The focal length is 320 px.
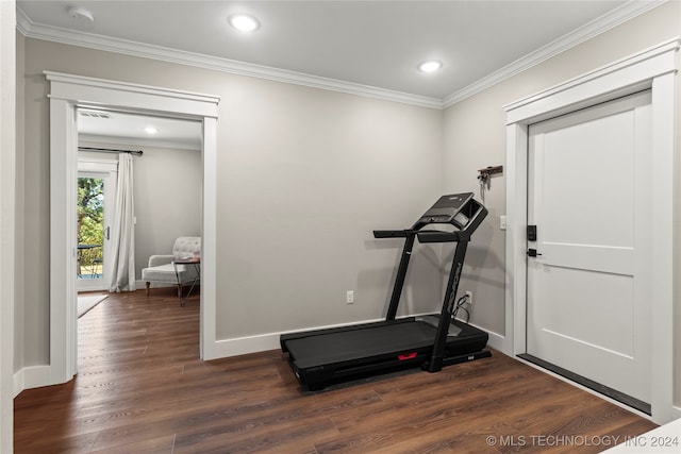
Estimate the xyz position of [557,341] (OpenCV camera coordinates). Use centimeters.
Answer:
(172, 92, 256)

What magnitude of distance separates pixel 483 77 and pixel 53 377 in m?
4.24

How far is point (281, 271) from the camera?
294 cm

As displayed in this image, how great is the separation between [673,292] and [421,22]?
224 centimetres

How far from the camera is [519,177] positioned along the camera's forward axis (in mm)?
2748

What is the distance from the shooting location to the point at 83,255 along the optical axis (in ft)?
17.9

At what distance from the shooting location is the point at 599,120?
227 centimetres

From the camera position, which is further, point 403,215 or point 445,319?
point 403,215

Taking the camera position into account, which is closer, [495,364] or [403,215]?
[495,364]

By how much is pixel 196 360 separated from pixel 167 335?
2.68 feet

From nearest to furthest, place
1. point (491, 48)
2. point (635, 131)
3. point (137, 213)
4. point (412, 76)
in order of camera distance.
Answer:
point (635, 131)
point (491, 48)
point (412, 76)
point (137, 213)

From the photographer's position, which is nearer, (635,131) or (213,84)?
(635,131)

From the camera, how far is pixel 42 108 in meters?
2.25

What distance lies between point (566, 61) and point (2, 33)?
3.03 m

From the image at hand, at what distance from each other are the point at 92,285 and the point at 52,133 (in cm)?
412

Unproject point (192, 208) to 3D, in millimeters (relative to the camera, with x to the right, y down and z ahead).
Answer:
(-2772, -338, 6004)

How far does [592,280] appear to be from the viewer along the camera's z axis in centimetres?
232

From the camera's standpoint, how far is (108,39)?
237 centimetres

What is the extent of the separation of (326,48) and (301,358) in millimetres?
2355

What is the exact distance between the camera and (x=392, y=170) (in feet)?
11.1

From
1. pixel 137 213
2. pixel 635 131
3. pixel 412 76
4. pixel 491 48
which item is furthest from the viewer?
pixel 137 213

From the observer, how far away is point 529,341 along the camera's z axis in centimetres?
277

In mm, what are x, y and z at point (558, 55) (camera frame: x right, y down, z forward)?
(1640, -1291, 2424)
